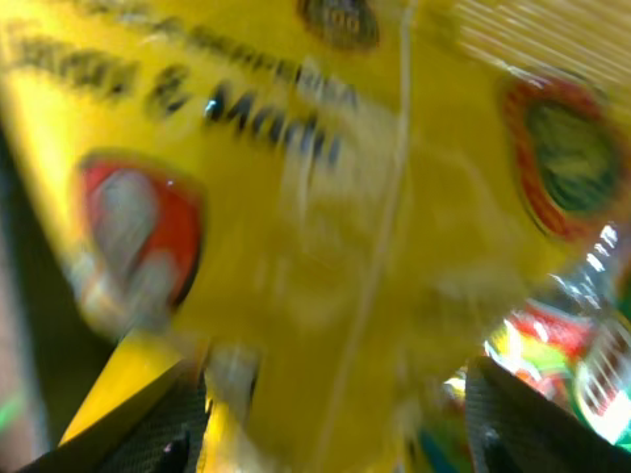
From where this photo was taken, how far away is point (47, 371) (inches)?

That's 8.8 in.

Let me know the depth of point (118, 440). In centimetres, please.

The depth is 6.5 cm.

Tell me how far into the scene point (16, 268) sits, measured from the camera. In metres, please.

About 0.196 m.

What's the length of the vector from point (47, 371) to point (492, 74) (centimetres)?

It's about 24.5 cm.

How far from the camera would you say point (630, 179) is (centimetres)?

10.5 cm.

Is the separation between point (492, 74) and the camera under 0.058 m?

Nope

